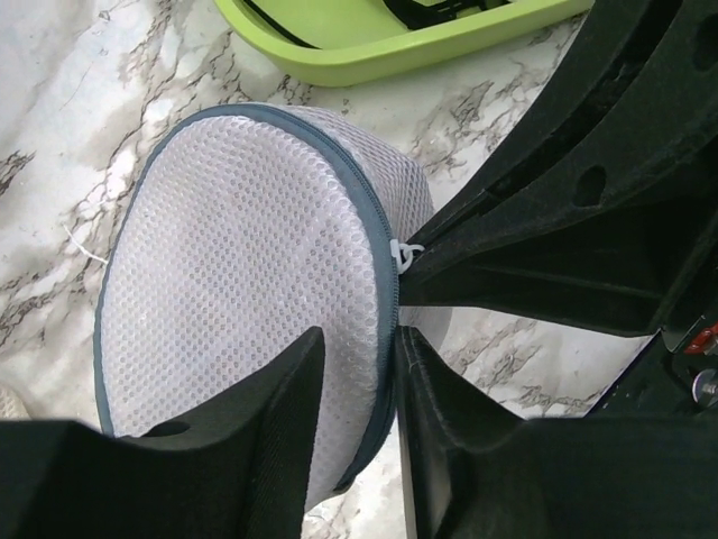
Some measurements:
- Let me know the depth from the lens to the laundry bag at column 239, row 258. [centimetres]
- 17.3 cm
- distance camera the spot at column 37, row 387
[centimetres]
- 30.3 cm
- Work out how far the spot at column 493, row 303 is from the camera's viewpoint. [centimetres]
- 15.0 cm
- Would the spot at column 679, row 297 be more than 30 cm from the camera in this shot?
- No
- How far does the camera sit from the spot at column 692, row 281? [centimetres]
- 10.9 cm
